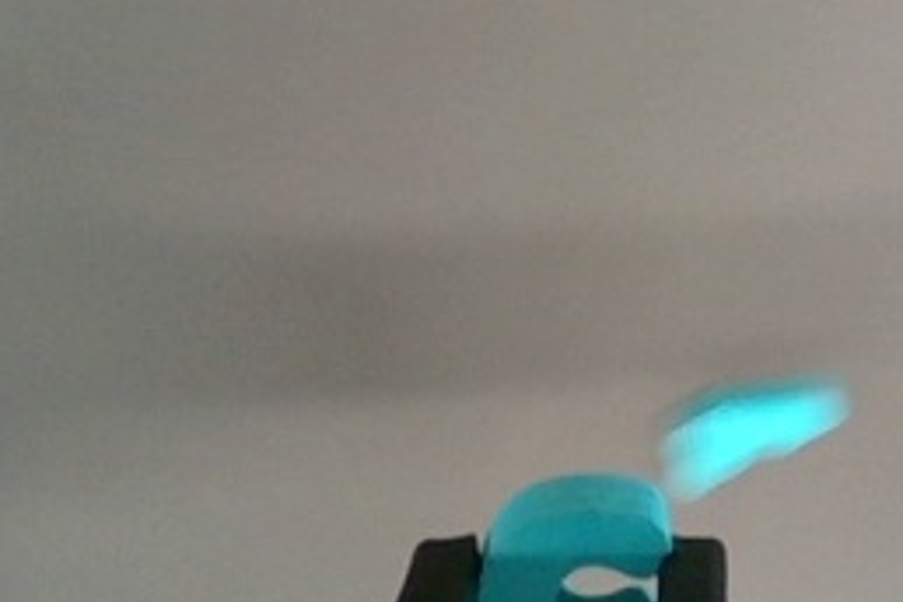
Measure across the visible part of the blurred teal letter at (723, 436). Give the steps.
Physical size ≈ 3.6 cm
Edges: (661, 465), (836, 385)
Size in pixels = sqrt((836 - 661)^2 + (465 - 385)^2) = 192 px
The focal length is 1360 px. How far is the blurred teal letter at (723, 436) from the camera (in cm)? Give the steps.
Distance from the camera = focal length * physical size / size in pixels = 1360 * 3.6 / 192 = 25.5 cm
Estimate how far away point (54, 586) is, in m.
0.26
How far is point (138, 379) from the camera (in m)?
0.24
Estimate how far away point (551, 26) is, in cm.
22.3
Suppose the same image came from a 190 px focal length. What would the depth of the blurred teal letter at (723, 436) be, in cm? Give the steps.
Distance from the camera = focal length * physical size / size in pixels = 190 * 3.6 / 192 = 3.6 cm
